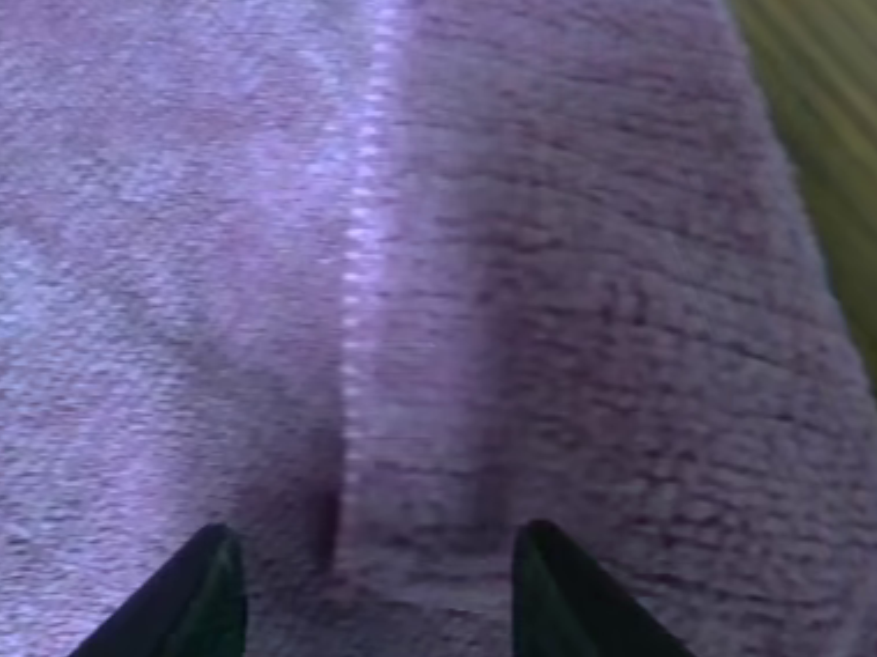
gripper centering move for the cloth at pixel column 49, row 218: Left by 4 cm; up by 4 cm.
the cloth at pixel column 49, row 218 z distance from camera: 10 cm.
